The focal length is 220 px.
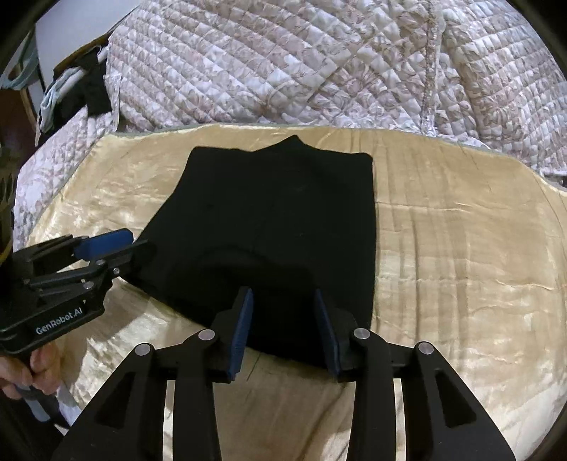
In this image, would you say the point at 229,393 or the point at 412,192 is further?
the point at 412,192

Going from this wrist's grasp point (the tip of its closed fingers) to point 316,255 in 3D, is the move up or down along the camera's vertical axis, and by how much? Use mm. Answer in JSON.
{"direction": "up", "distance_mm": 25}

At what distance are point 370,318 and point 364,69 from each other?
371 mm

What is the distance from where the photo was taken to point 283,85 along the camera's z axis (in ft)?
1.031

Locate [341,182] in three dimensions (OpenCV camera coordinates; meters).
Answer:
(0.051, -0.047, 0.176)

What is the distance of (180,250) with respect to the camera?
15.7 centimetres

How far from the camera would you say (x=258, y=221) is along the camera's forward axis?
0.166 metres

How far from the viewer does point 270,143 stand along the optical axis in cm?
30.0

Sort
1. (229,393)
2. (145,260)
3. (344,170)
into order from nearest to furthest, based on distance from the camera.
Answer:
1. (229,393)
2. (145,260)
3. (344,170)

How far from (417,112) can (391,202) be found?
0.860 feet

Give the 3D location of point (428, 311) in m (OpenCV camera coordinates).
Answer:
(0.103, 0.051, 0.121)

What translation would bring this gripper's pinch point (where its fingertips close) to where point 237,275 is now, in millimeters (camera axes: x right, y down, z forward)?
(-30, -12, 11)

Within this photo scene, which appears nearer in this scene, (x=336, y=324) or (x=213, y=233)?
(x=336, y=324)

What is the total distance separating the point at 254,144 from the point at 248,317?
271mm

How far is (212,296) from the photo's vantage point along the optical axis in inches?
5.32

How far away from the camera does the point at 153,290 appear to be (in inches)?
5.64

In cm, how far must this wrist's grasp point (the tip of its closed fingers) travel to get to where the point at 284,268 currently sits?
2.0

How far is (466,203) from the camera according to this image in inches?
6.66

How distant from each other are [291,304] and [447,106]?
42.3cm

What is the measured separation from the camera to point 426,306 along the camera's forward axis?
12.4cm

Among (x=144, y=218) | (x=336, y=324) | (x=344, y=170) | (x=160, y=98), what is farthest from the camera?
(x=160, y=98)

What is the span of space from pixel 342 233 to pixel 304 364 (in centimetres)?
9.0

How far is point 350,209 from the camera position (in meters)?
0.158

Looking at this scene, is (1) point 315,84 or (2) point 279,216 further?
(1) point 315,84

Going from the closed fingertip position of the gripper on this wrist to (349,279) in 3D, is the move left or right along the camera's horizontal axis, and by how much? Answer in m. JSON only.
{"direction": "right", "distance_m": 0.041}

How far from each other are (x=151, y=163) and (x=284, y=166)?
0.912 ft

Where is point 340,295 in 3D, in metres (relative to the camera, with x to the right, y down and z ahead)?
(0.035, 0.035, 0.124)
